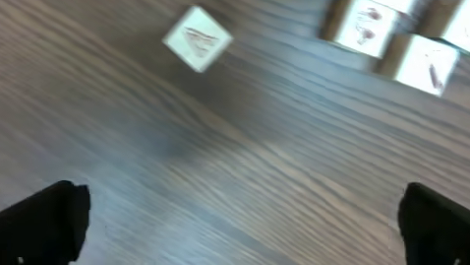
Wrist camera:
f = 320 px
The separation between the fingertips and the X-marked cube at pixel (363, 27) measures 15 centimetres.
